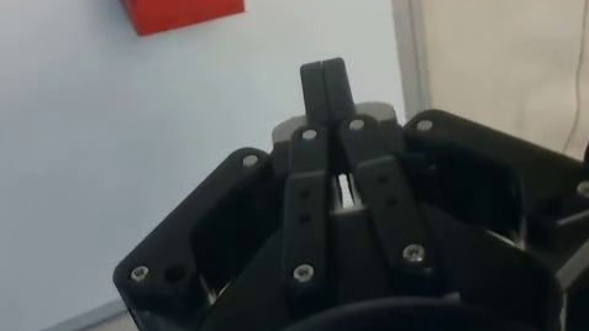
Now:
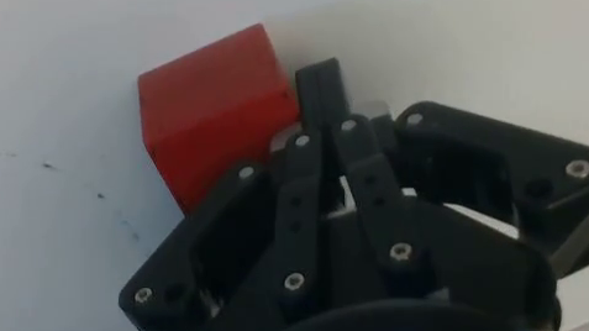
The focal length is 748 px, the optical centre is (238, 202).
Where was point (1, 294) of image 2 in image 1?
out of view
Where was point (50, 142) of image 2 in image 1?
out of view
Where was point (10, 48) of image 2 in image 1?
out of view
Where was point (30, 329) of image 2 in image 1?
out of view
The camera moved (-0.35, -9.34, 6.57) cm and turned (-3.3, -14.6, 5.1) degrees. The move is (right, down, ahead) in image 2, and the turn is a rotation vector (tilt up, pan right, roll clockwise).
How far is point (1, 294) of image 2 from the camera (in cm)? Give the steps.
Match in image 1: out of view, so can't triangulate
Depth ≈ 32.3 cm
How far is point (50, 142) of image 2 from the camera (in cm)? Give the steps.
Match in image 1: out of view, so can't triangulate
Depth ≈ 28.0 cm
